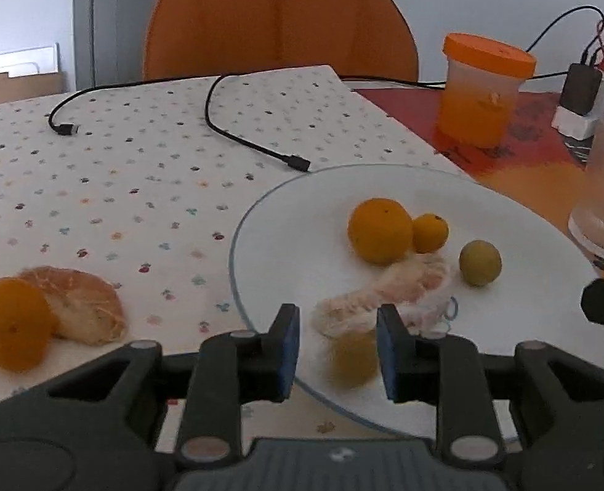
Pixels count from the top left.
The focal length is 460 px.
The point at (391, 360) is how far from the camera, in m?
That's 0.110 metres.
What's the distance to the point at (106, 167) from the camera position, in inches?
Around 13.7 inches.
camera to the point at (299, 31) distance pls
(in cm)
Somewhere near 75.0 centimetres.
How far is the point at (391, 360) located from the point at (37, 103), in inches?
That's roughly 19.9 inches.
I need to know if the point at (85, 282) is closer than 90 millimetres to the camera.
nope
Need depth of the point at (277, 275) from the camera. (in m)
Maybe 0.238 metres.
